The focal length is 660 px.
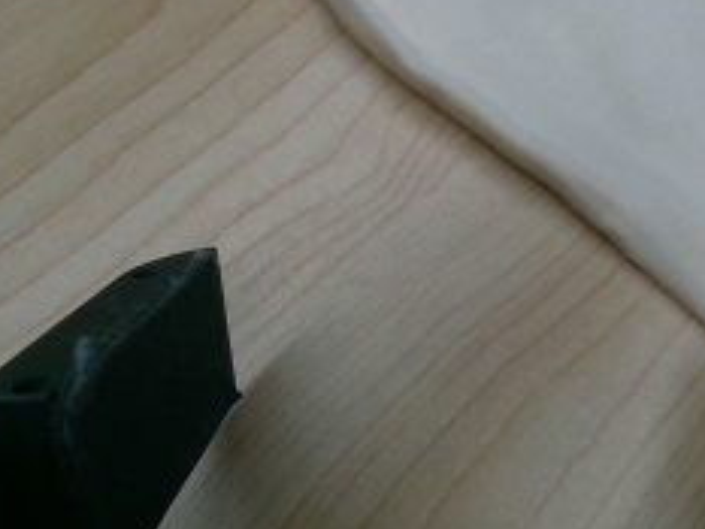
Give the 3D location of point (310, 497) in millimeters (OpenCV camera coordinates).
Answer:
(-6, 35, 99)

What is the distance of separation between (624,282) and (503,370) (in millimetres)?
27

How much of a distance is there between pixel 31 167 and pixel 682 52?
0.13 meters

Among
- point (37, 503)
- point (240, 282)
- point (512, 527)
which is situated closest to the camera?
point (37, 503)

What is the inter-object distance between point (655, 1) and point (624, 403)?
90 mm

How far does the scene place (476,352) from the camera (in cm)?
10.5

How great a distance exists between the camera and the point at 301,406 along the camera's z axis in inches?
4.14

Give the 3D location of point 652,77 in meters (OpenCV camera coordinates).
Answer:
(0.060, -0.038, 0.124)

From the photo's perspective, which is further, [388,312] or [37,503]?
[388,312]

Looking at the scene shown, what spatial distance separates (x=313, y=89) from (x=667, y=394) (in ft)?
0.29

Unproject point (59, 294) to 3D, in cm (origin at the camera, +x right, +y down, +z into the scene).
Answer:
(-4.8, 0.5, 11.9)

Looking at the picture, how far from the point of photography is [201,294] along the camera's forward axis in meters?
0.09

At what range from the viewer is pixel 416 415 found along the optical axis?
4.01 inches

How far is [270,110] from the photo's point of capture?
13.2cm

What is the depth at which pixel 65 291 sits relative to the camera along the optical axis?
119mm

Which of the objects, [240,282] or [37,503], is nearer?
[37,503]

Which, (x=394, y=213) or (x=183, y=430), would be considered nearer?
(x=183, y=430)

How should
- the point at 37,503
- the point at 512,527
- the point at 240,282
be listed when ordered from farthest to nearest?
the point at 240,282 → the point at 512,527 → the point at 37,503

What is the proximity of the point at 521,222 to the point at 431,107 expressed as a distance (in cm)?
3.1

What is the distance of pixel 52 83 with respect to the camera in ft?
0.46

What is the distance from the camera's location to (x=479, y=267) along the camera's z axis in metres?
0.11

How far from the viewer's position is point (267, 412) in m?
0.10
